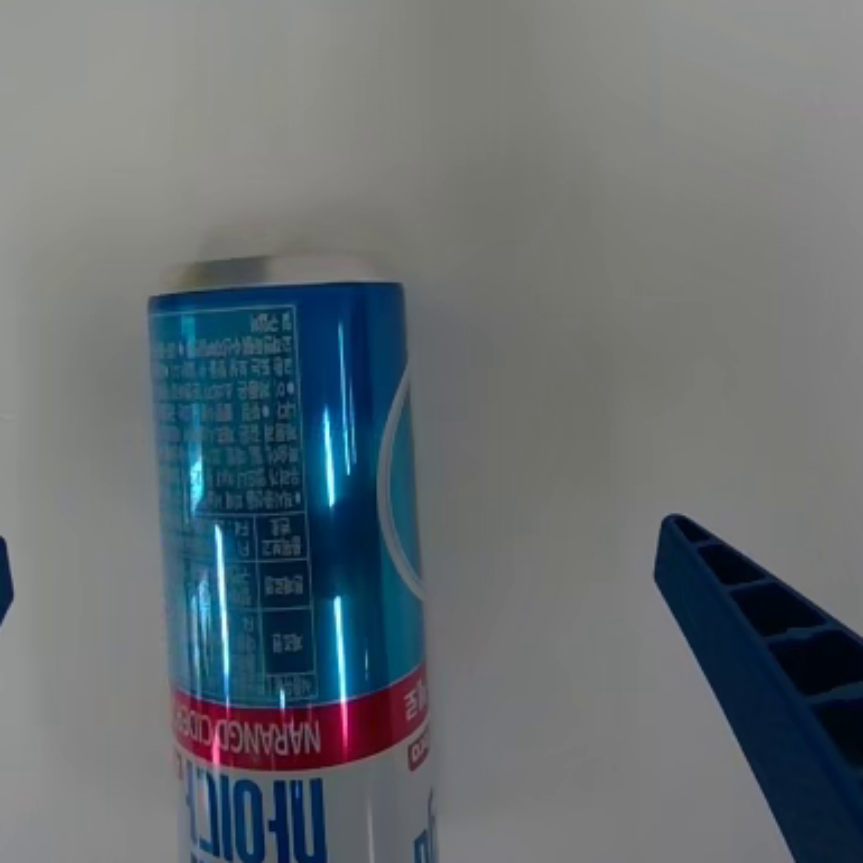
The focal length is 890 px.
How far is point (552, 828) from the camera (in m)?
0.20
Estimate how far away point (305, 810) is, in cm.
15.5
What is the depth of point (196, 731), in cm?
16.2
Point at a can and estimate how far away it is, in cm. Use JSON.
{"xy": [292, 557], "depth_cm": 15.6}
